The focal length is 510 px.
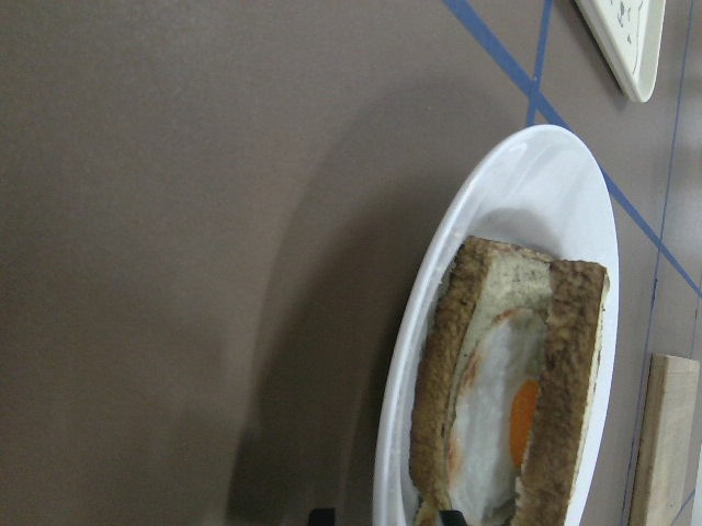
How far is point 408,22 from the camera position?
17.9 cm

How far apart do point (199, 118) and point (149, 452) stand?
79 millimetres

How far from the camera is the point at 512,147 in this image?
17.4 centimetres

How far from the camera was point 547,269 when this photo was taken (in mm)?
207

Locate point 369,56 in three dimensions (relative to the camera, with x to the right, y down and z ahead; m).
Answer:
(0.006, -0.068, 0.164)

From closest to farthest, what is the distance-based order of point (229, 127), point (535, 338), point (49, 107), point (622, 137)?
1. point (49, 107)
2. point (229, 127)
3. point (535, 338)
4. point (622, 137)

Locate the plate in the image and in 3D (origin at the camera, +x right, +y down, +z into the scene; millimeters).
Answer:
(536,186), at (79, -34, 217)

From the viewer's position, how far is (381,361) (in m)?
0.186

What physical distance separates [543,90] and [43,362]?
267 millimetres

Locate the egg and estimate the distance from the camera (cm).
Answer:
[517,422], 19.5 cm

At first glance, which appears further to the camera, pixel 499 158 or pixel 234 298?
pixel 499 158

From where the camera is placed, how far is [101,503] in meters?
0.112

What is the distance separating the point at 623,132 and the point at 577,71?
4.87 inches

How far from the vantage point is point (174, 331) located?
0.398 feet

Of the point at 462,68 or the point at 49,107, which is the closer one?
the point at 49,107

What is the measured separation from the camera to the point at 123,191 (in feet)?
0.358

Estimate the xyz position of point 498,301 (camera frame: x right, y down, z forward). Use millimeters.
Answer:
(55, 13, 191)

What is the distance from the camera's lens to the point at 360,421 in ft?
0.589

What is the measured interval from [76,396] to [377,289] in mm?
101
